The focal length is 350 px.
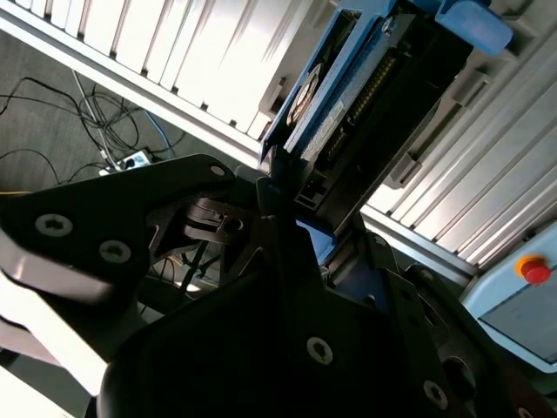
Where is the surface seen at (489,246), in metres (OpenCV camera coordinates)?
(0.297, 0.056, 0.478)

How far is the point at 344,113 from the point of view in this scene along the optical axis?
0.396 ft

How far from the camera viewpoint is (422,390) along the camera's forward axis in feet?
0.227

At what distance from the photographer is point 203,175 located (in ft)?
0.343

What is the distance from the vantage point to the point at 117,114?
133.2 centimetres

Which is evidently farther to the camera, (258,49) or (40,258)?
(258,49)

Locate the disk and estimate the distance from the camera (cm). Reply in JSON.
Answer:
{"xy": [344, 104], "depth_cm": 12.3}

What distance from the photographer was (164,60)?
40.0 cm

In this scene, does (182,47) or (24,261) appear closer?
(24,261)

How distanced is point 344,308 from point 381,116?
6.8cm

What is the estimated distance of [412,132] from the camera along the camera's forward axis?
0.383 feet

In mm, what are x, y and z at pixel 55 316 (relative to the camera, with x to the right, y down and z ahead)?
(-41, 20, 63)

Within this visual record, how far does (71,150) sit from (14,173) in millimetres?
319

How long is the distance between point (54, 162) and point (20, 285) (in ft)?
5.479

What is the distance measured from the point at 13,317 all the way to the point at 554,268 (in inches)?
22.31

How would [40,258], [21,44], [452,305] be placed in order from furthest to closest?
[21,44], [452,305], [40,258]

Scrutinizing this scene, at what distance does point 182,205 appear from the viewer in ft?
0.314

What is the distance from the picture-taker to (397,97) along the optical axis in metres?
0.114

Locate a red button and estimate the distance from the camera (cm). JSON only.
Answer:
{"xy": [535, 269], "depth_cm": 42.6}
